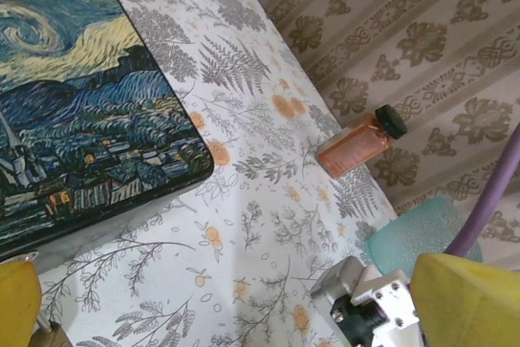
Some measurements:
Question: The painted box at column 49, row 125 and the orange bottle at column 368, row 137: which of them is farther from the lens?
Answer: the orange bottle

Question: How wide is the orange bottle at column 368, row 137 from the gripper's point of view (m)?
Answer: 0.047 metres

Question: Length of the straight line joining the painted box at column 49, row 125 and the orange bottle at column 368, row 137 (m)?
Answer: 0.373 metres

